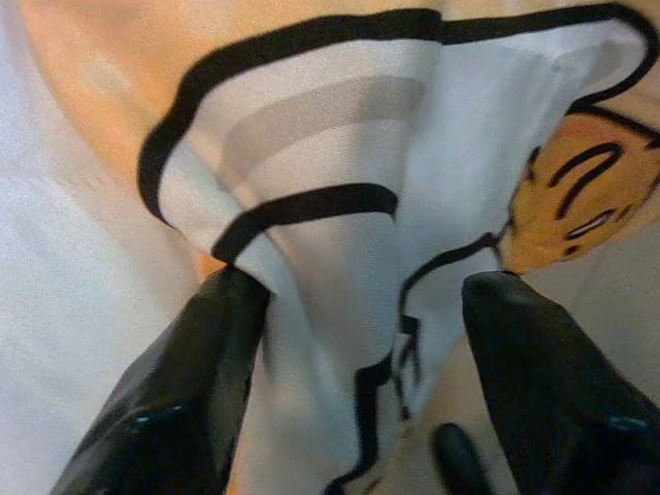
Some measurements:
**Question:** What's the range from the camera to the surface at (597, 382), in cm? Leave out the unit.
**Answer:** 6.3

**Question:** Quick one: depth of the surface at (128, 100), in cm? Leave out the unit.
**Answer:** 8.1

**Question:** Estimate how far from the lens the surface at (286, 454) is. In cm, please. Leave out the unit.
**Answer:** 10.9

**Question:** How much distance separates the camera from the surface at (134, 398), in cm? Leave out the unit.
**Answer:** 6.3

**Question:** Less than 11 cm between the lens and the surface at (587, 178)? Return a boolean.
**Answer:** false

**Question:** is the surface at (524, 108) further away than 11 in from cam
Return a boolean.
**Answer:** false

